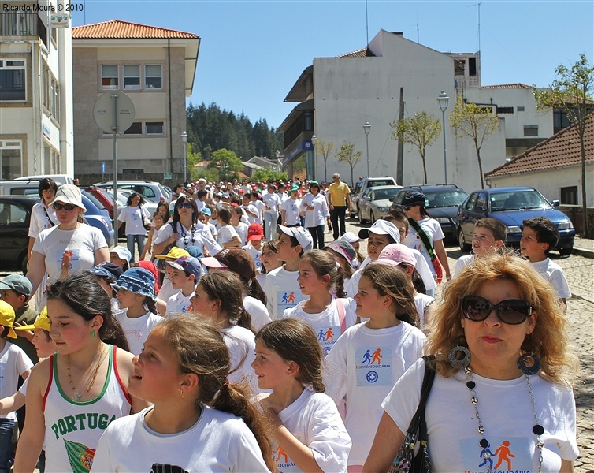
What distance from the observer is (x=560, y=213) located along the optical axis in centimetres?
1995

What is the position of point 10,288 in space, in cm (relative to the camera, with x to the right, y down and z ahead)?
(-217, 39, 600)

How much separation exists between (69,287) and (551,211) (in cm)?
1782

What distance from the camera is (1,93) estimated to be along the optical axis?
34188 mm

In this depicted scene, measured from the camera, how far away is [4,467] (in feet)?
16.6

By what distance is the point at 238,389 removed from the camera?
2994mm

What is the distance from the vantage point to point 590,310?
12.5m

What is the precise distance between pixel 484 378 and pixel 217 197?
24561 millimetres

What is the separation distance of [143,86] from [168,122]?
113 inches

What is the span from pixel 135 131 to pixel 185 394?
52005 mm

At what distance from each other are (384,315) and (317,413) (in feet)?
3.75

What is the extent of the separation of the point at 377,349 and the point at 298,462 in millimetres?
1191

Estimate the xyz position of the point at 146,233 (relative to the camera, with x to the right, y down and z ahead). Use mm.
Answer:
(-3445, -63, 18109)

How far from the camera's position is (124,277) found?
5.73m

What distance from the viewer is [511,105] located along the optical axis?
6912 centimetres

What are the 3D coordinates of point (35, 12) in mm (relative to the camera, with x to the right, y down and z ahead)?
(-11159, -9548, 33781)

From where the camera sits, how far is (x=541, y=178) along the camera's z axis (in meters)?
32.9

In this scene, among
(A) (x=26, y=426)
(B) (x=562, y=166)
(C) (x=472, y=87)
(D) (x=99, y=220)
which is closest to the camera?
(A) (x=26, y=426)

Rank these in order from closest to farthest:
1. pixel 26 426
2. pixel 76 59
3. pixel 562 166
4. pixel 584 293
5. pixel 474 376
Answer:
pixel 474 376 < pixel 26 426 < pixel 584 293 < pixel 562 166 < pixel 76 59

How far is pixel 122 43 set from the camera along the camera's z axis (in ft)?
169

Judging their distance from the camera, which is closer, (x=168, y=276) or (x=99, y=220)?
(x=168, y=276)

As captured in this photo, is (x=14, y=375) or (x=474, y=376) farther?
(x=14, y=375)

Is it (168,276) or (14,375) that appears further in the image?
(168,276)
